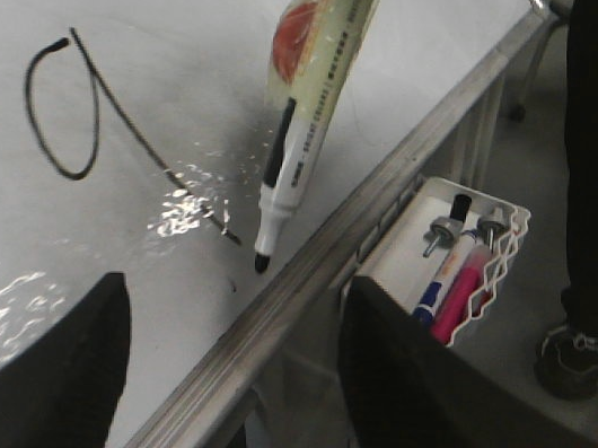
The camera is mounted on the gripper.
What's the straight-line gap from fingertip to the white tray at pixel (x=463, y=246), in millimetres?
434 millimetres.

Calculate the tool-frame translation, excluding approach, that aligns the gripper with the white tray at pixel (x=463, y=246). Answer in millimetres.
206 millimetres right, 179 millimetres down.

